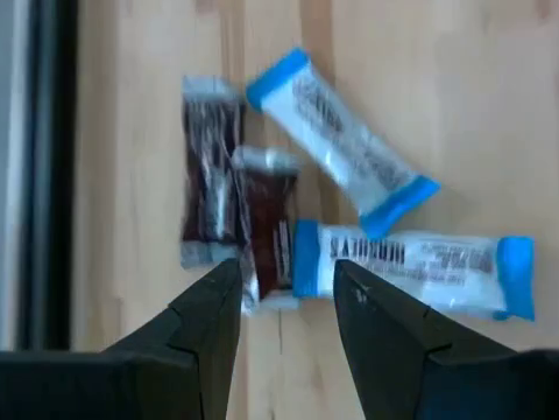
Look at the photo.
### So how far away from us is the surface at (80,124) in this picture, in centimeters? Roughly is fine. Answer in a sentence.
From where the picture was taken, the surface at (80,124) is about 20 cm away.

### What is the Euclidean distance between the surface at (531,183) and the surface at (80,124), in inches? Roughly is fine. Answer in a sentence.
The real-world distance between the surface at (531,183) and the surface at (80,124) is approximately 9 in.

